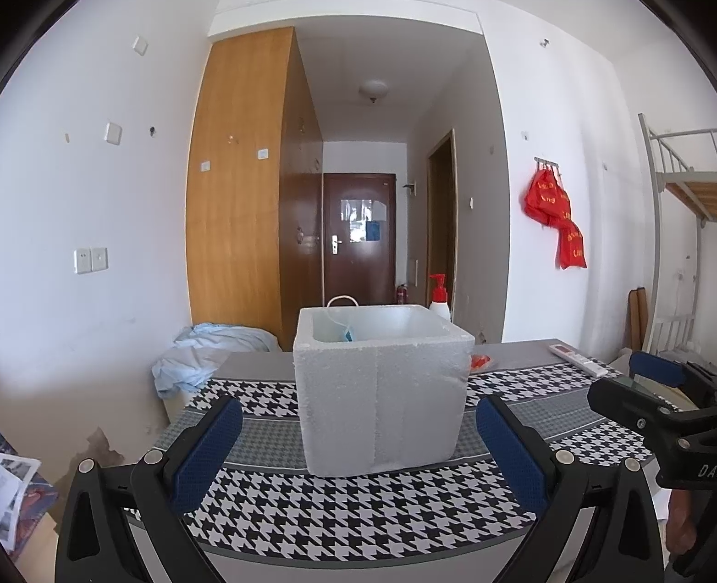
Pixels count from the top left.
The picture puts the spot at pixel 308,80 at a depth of 2.0 m.
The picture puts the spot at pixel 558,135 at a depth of 1.3 m.
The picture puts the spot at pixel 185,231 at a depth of 1.4 m.
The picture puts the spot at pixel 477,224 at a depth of 1.8 m.
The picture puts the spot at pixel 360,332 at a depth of 0.4 m.
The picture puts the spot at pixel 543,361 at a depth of 0.6 m.
